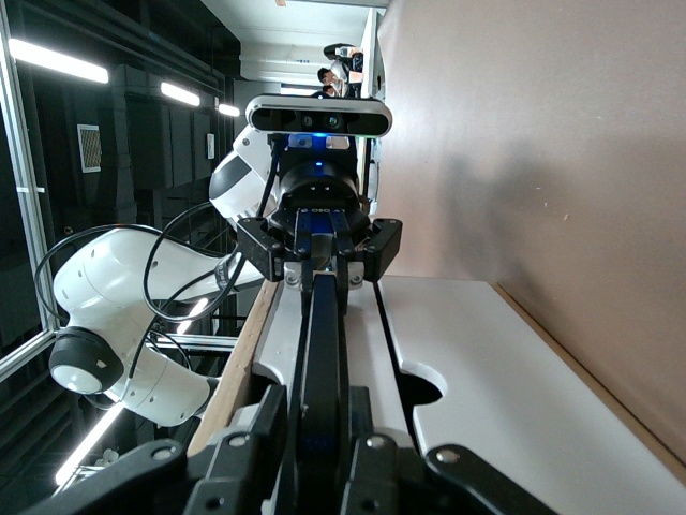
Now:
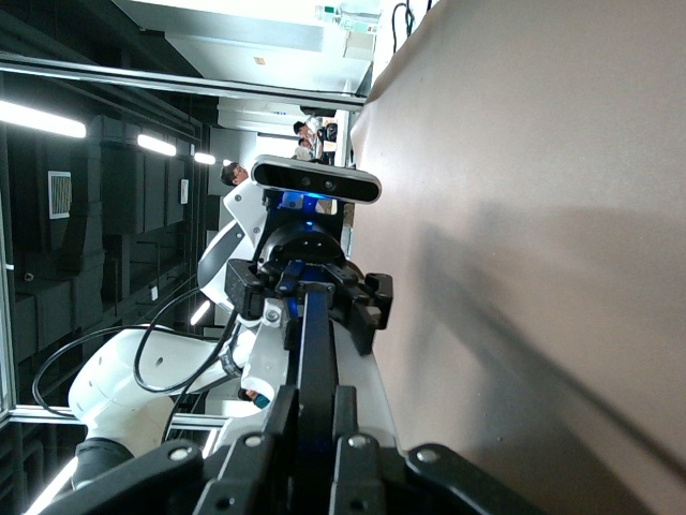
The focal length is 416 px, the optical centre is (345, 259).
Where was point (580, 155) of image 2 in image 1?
out of view
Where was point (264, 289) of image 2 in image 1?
moved
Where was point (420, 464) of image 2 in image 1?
on the gripper
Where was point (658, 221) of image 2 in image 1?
out of view
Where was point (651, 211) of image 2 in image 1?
out of view
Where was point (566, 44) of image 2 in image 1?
out of view
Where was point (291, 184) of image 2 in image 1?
moved
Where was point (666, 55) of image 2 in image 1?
out of view
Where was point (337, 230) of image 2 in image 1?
moved
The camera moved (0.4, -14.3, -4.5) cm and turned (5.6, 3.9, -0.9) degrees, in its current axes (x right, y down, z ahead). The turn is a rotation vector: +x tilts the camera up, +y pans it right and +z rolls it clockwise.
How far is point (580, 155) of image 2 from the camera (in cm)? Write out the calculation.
In image 1: out of view, so can't triangulate
Depth by eye ≈ 25.1 cm
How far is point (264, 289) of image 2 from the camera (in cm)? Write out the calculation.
In image 1: it moved, so can't triangulate
Depth by eye ≈ 27.9 cm
